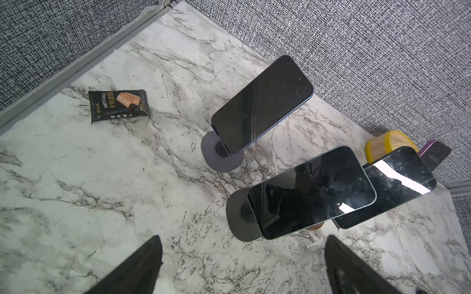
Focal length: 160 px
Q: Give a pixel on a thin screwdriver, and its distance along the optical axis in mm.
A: The camera can't see the thin screwdriver from here.
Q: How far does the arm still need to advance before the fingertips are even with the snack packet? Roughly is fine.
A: 189 millimetres ahead.
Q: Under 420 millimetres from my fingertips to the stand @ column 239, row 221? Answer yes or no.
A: Yes.
